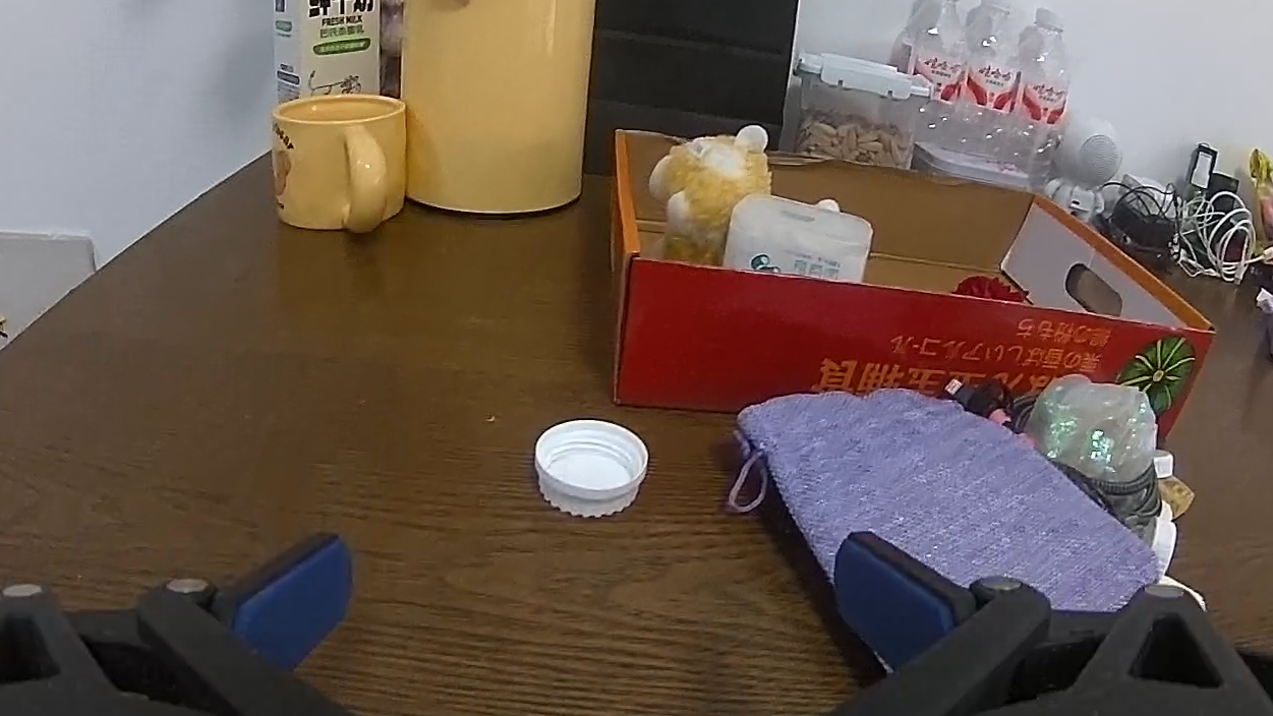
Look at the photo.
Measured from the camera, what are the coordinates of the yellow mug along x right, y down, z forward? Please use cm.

(-16.6, -13.1, 45.6)

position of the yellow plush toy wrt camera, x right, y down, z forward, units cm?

(5.2, -8.5, 35.5)

